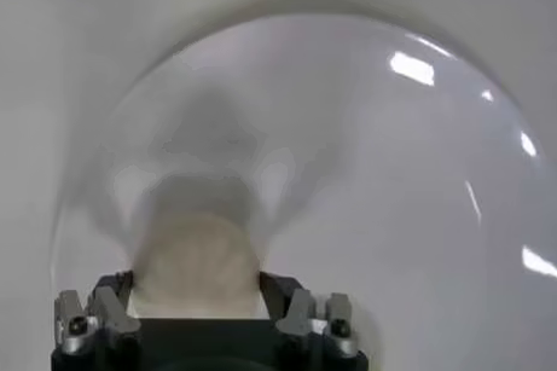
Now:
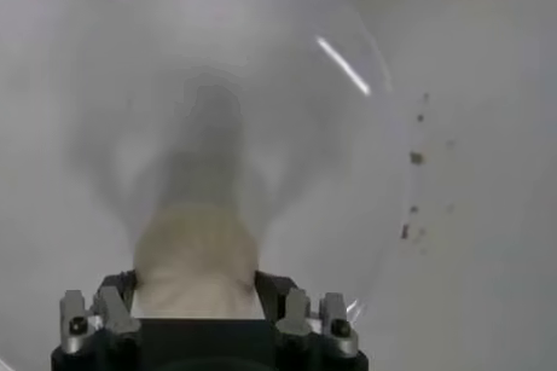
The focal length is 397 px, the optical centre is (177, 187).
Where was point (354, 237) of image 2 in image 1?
[509, 328]
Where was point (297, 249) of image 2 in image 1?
[444, 345]
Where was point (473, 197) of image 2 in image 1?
out of view
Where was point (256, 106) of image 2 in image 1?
[387, 199]
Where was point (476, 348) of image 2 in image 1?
out of view
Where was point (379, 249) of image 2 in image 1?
[541, 338]
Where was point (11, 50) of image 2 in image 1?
[133, 178]
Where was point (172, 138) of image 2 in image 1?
[299, 242]
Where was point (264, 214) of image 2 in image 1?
[404, 311]
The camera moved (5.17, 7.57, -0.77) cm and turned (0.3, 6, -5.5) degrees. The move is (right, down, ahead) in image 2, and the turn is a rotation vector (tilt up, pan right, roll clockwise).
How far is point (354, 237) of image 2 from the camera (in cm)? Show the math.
Match in image 1: (509, 328)
Lens distortion: small
With the camera's turn undone = (509, 328) rotated by (-0.3, -6, 5.5) degrees = (431, 347)
Shift in y = 347 - 237 = 110 px
Pixels from centre = 347 - 187 = 160 px
Depth = (focal length * move down - pixels from centre * move ahead) / shift = (397 * 7.57 - 160 * (-0.77)) / 110 = (3005.29 - (-123.2)) / 110 = 3128.49 / 110 = 28.4 cm
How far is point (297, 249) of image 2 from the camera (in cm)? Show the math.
Match in image 1: (444, 345)
Lens distortion: small
With the camera's turn undone = (444, 345) rotated by (-0.3, -6, 5.5) degrees = (373, 360)
Shift in y = 360 - 249 = 111 px
Pixels from centre = 360 - 187 = 173 px
Depth = (focal length * move down - pixels from centre * move ahead) / shift = (397 * 7.57 - 173 * (-0.77)) / 111 = (3005.29 - (-133.21)) / 111 = 3138.5 / 111 = 28.3 cm
